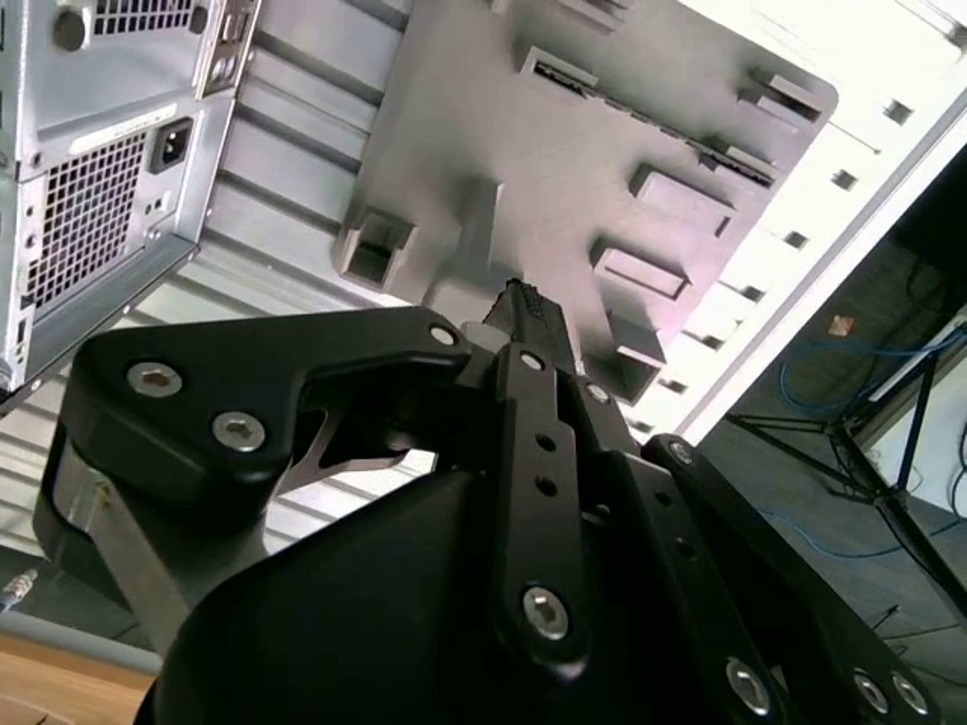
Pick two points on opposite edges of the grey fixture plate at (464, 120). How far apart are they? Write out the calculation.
Actual size: about 21.7 cm
Edges: (384, 102), (755, 221)
Apparent size = sqrt((755 - 384)^2 + (221 - 102)^2) = 390 px
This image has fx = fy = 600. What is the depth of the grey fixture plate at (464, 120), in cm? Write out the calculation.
Distance = focal length * actual size / apparent size = 600 * 21.7 / 390 = 33.4 cm
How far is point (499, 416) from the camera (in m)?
0.102
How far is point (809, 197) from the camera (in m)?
0.338
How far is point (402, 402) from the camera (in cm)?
11.7
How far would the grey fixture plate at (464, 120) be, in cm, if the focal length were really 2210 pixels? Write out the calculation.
Distance = focal length * actual size / apparent size = 2210 * 21.7 / 390 = 123.0 cm
